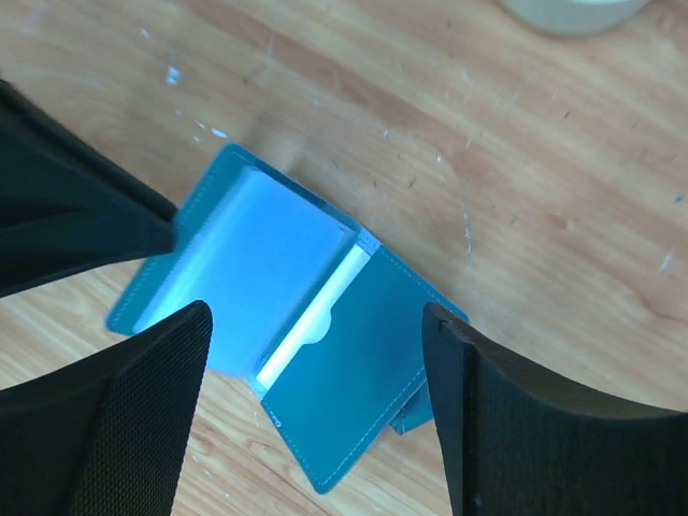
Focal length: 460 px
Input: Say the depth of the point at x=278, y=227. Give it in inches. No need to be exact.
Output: 8 inches
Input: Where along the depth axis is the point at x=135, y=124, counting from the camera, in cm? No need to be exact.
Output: 25 centimetres
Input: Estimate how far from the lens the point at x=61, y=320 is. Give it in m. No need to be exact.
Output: 0.27 metres
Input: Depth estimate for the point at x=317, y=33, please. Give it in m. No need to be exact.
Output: 0.23 metres
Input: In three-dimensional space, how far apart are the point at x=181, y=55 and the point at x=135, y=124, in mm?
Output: 45 millimetres
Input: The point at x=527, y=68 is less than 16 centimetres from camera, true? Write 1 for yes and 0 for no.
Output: 0
